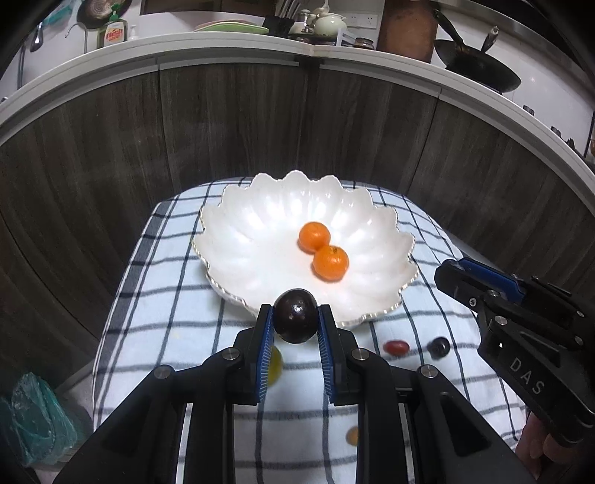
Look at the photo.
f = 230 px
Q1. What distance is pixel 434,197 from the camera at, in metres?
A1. 0.493 metres.

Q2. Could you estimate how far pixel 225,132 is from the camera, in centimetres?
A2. 47.9 centimetres.

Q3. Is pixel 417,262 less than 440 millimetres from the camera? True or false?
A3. True.

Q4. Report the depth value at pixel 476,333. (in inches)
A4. 9.5 inches.

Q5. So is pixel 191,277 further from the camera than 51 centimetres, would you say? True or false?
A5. False.

